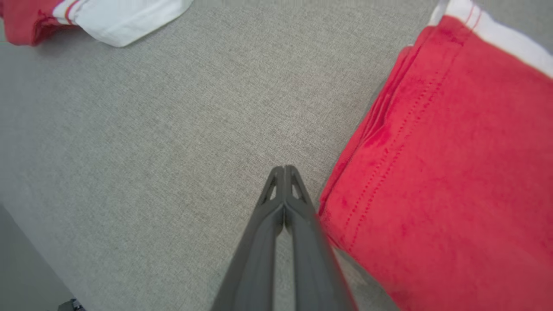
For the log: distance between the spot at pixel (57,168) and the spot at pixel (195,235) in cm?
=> Around 15.0cm
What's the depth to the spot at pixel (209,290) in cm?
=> Around 14.3cm
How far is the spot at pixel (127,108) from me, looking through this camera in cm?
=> Around 18.1cm
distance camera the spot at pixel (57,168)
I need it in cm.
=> Around 18.4cm
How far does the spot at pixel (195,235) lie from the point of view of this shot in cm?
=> Around 15.2cm
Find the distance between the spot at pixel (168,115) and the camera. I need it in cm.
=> Around 17.4cm
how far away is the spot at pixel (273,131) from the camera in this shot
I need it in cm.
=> Around 15.9cm
